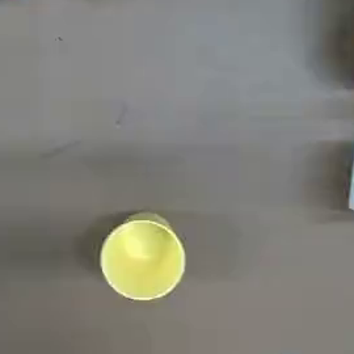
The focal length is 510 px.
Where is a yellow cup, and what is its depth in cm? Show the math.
Pixel: (143, 256)
Edge pixels: (118, 226), (168, 294)
Size in the image = √((168 − 118)² + (294 − 226)²) = 84 px
Actual size ≈ 7.7 cm
Distance = focal length × actual size ÷ size in the image = 510 × 7.7 ÷ 84 = 46.8 cm
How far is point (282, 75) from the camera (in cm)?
51.2
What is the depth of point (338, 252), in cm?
54.4
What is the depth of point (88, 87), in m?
0.52
